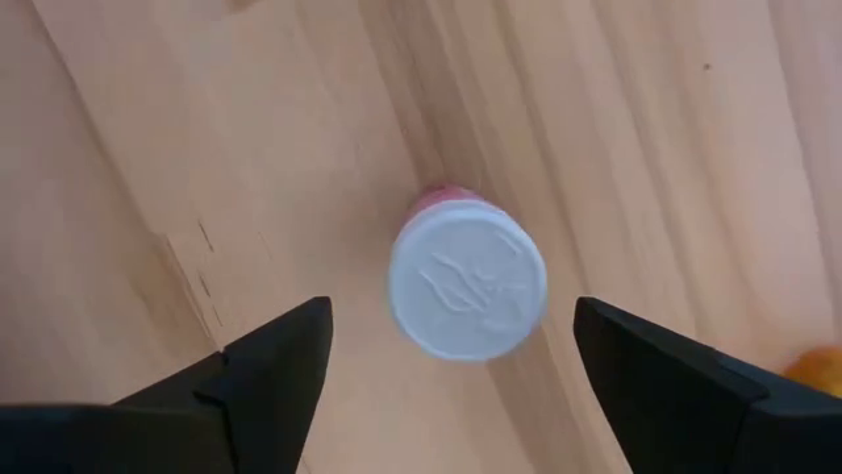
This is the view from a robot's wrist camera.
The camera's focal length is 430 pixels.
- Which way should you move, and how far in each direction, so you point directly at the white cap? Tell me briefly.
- Needs 0.0 inches right and 0.6 inches up to point at the white cap.
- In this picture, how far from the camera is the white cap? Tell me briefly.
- I'd estimate 3.9 inches.
